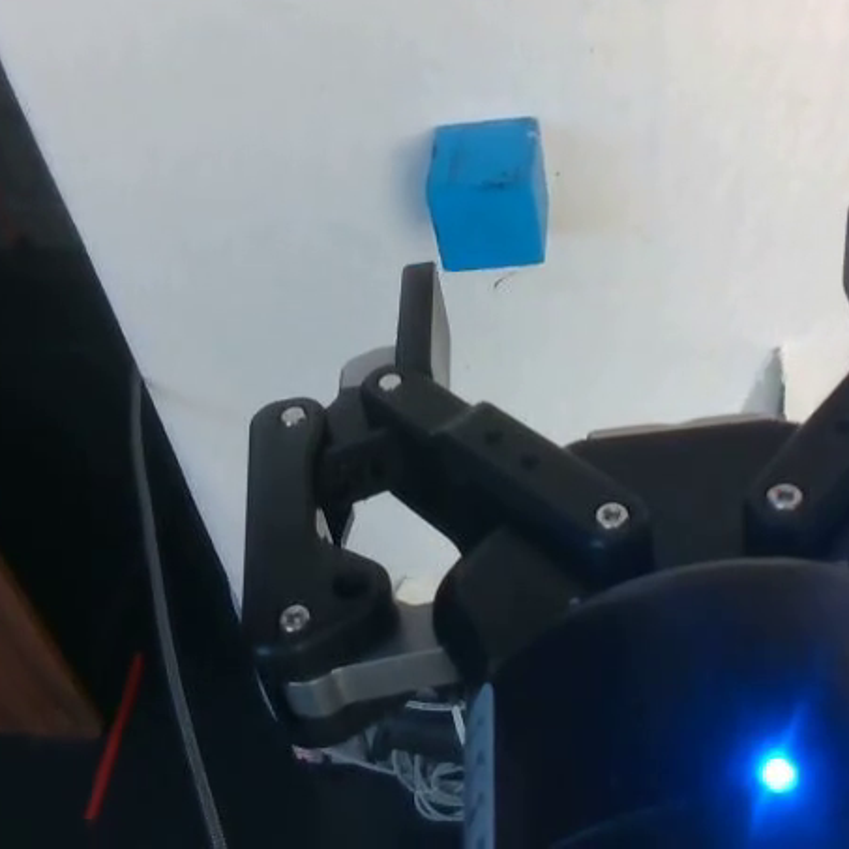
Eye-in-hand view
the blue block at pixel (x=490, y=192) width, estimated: 5.4cm.
